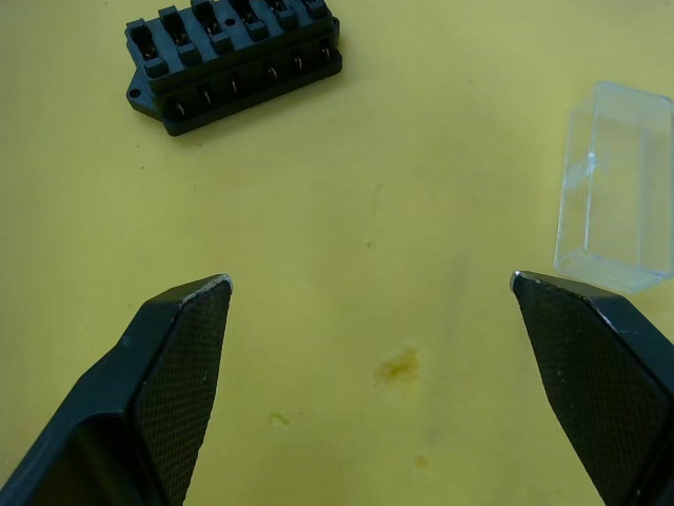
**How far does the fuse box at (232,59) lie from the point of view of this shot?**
About 181 millimetres.

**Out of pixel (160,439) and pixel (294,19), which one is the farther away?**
Pixel (294,19).

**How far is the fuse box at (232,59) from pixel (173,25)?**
About 32 millimetres.

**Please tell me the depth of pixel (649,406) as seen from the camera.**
About 59 millimetres.

